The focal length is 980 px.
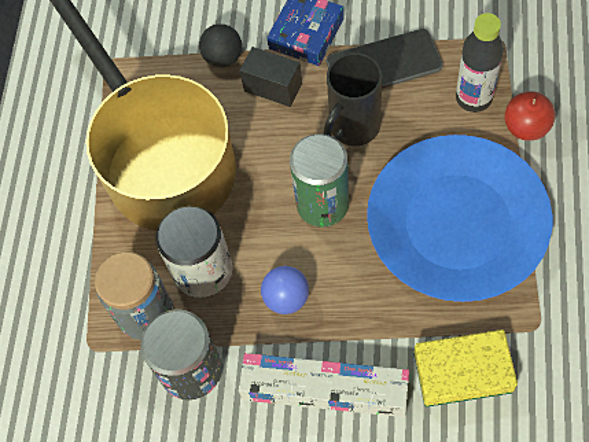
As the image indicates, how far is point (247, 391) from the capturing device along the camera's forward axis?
3.553 ft

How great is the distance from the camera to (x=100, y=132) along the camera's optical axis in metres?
1.21

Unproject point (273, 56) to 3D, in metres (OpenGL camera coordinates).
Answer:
(-0.026, 0.210, -1.258)

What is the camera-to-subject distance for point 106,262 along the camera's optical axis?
3.538 ft

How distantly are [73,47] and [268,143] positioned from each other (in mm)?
313

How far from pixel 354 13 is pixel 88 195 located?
43.6cm

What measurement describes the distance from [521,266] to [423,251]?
11.7cm

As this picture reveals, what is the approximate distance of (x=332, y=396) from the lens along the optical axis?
107.4 cm

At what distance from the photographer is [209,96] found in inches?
47.05

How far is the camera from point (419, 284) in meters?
1.15

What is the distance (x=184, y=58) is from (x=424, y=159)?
358mm

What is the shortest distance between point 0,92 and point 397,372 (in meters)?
1.65

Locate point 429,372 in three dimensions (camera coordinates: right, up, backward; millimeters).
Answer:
(151, -170, -1087)

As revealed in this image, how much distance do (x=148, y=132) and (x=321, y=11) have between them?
281 mm

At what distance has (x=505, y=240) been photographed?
117.8 centimetres

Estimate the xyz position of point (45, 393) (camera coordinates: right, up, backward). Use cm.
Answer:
(-29.0, -20.1, -114.3)

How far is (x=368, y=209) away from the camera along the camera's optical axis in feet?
3.90

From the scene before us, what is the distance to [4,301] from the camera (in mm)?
1196
